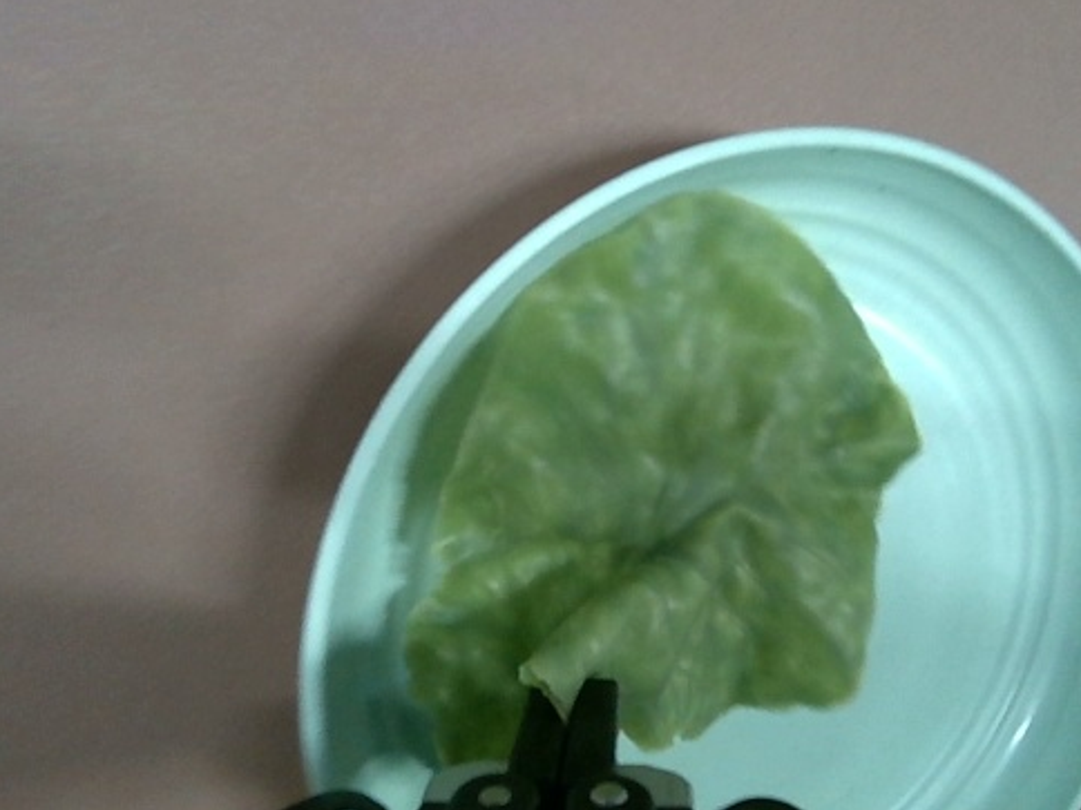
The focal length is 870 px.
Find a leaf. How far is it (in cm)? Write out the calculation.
Location: (675, 476)
Endpoints: (621, 697), (746, 203)
Span in pixels = sqrt((746 - 621)**2 + (697 - 203)**2) = 510 px
Real span ~ 9.2 cm
Depth = focal length * real span / span in pixels = 870 * 9.2 / 510 = 15.7 cm
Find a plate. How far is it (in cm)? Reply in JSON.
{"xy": [1021, 554], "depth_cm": 21.7}
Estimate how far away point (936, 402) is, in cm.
19.8
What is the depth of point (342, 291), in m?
0.15
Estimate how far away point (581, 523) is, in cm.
15.8
